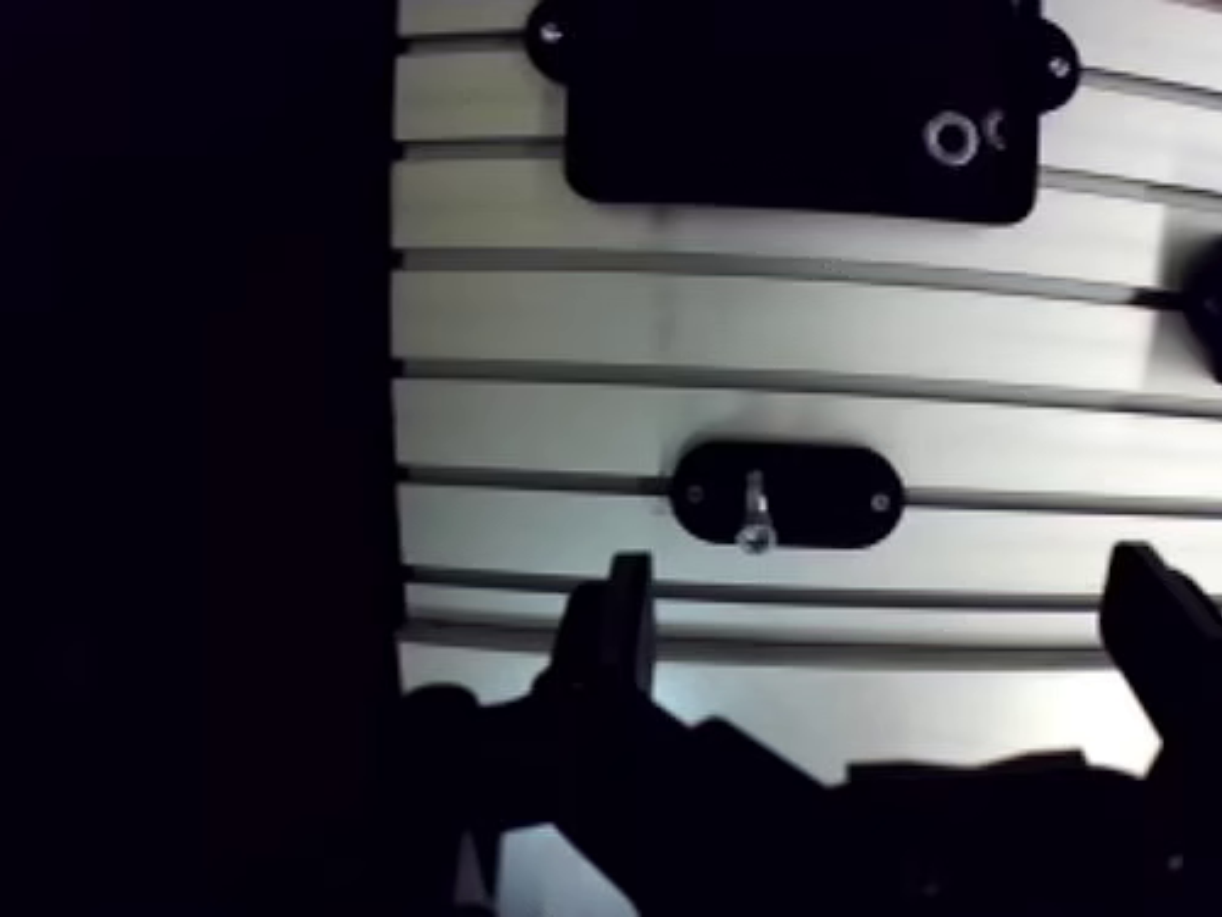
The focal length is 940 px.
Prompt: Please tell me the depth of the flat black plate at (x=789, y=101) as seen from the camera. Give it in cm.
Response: 37.5 cm

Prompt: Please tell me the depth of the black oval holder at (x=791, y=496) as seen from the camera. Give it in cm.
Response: 40.7 cm

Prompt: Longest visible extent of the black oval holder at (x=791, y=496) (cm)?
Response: 10.6 cm

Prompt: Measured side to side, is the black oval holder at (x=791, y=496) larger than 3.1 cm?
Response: yes

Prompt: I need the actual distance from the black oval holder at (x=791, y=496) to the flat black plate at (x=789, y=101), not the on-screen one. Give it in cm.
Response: 17.1 cm

